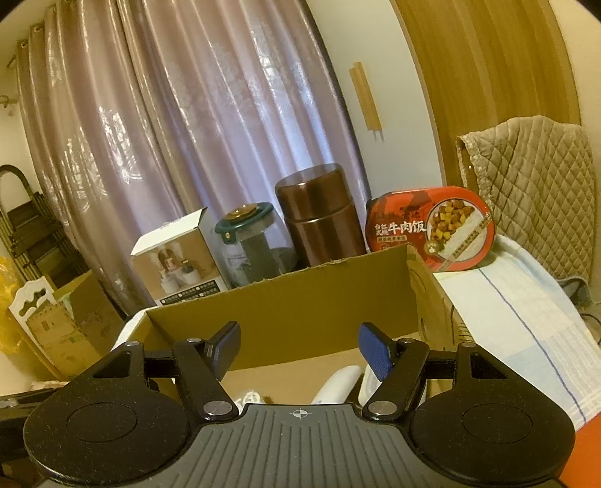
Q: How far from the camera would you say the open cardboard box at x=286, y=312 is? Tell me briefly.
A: From the lens, the open cardboard box at x=286, y=312 is about 31.0 cm away.
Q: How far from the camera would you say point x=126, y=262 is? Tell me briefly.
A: From the lens, point x=126, y=262 is about 146.1 cm away.
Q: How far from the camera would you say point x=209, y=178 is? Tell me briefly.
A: From the lens, point x=209, y=178 is about 124.9 cm away.
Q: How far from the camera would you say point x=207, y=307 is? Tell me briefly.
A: From the lens, point x=207, y=307 is about 31.2 cm away.
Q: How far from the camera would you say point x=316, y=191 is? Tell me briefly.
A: From the lens, point x=316, y=191 is about 38.2 cm away.
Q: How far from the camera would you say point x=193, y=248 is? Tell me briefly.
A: From the lens, point x=193, y=248 is about 40.8 cm away.
